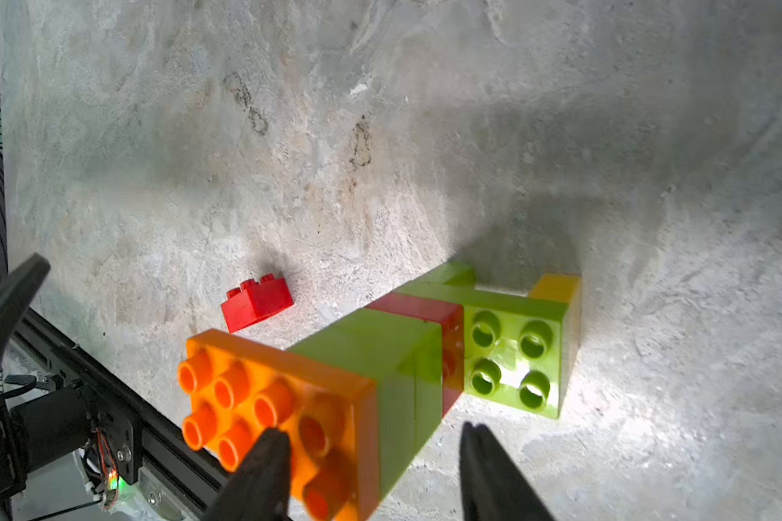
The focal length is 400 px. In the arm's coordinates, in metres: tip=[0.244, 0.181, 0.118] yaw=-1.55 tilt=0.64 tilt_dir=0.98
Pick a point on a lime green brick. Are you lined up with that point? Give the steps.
Lime green brick: pixel (513, 329)
Where the gripper would land if lowered straight down: (369, 448)
Error right in the picture ≈ 0.020 m
Error up in the picture ≈ 0.014 m
Picture right, in the arm's axes = (cos(yaw), sin(yaw)) = (cos(-1.55), sin(-1.55)) = (0.021, -1.000)
Picture up, in the arm's axes = (-sin(yaw), cos(yaw)) = (1.000, 0.021)
Move = error right * picture right + error up * picture up = 0.020 * (0.021, -1.000) + 0.014 * (1.000, 0.021) = (0.014, -0.020) m
Target = tip + move = (0.244, 0.181) + (0.014, -0.020) = (0.258, 0.161) m
Distance to move = sqrt(0.014^2 + (-0.020)^2) = 0.024 m
Lined up (within 0.02 m)? 0.024 >= 0.02, so no
